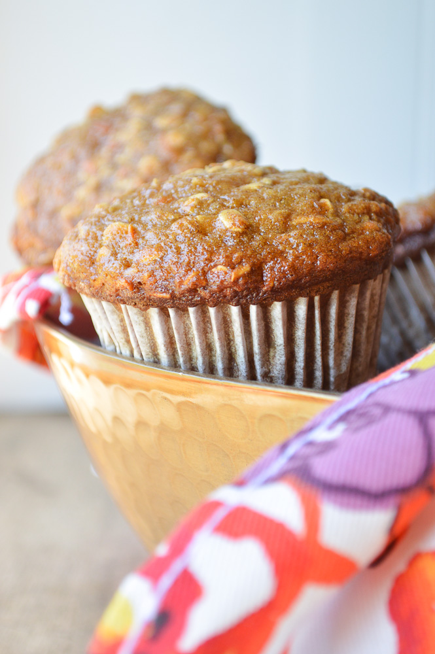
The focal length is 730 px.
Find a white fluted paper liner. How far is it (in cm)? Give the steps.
Pixel: (258, 335)
Edge pixels: (98, 333), (378, 338)
Apparent size = sqrt((378 - 98)**2 + (338 - 333)**2) = 280 px
Actual size ~ 6.4 cm
Distance = focal length * actual size / apparent size = 730 * 6.4 / 280 = 16.7 cm
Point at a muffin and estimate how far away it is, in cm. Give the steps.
Pixel: (240, 273)
Edge pixels: (54, 260), (384, 284)
Apparent size = sqrt((384 - 54)**2 + (284 - 260)**2) = 331 px
Actual size ~ 7.3 cm
Distance = focal length * actual size / apparent size = 730 * 7.3 / 331 = 16.1 cm
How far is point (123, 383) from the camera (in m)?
0.154
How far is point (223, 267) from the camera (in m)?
0.149
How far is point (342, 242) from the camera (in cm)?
15.6
